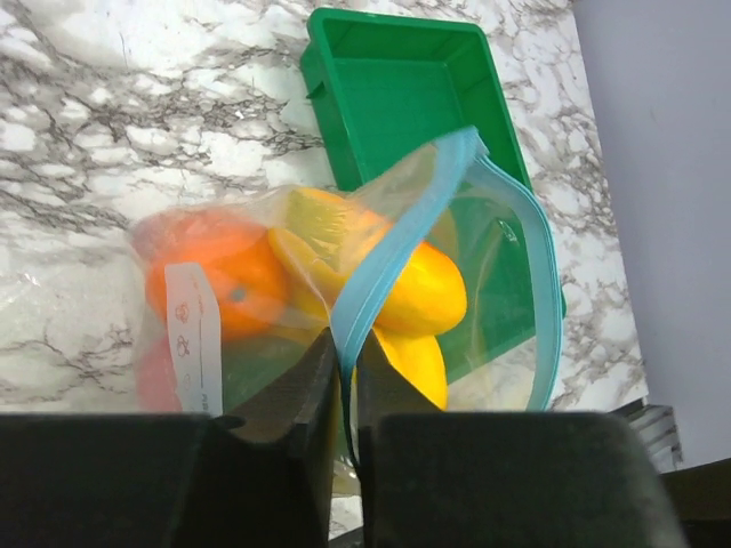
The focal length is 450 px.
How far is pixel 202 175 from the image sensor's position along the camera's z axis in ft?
1.27

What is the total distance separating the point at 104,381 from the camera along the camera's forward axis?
0.33 metres

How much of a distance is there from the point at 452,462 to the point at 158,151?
404mm

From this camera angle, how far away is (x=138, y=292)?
0.35 metres

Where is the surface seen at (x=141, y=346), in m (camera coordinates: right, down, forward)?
(-0.176, 0.052, 0.342)

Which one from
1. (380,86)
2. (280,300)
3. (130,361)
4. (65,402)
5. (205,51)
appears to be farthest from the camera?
(380,86)

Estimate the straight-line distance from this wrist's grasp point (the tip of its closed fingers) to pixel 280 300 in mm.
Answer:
87

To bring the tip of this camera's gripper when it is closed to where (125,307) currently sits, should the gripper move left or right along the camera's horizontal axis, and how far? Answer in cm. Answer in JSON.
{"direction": "left", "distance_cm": 18.0}

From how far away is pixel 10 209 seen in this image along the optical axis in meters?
0.31

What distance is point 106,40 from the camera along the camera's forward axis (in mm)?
362

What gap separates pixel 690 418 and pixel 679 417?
0.02 meters

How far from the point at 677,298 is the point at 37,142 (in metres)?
0.86

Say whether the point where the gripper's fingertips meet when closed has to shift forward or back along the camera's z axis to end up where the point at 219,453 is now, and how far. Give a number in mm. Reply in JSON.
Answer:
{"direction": "back", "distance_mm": 115}

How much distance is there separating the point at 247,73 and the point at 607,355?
25.09 inches

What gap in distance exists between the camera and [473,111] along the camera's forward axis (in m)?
0.56

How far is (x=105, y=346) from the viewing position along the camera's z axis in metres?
0.33

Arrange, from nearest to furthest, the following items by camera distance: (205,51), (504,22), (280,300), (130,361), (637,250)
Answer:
(280,300), (130,361), (205,51), (504,22), (637,250)

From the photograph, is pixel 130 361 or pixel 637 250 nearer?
pixel 130 361

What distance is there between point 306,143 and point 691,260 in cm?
63.9

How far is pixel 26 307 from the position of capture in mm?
308

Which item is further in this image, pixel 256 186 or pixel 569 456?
pixel 256 186

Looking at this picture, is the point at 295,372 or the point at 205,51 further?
the point at 205,51

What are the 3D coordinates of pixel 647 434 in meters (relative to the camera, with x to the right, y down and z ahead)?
(0.450, 0.251, 0.717)

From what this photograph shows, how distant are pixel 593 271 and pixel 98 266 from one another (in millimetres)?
671

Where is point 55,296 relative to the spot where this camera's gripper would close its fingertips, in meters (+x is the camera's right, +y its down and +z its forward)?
(-0.218, -0.007, 0.168)

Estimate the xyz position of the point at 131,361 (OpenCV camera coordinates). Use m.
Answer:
(-0.180, 0.062, 0.338)

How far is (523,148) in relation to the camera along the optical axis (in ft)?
2.14
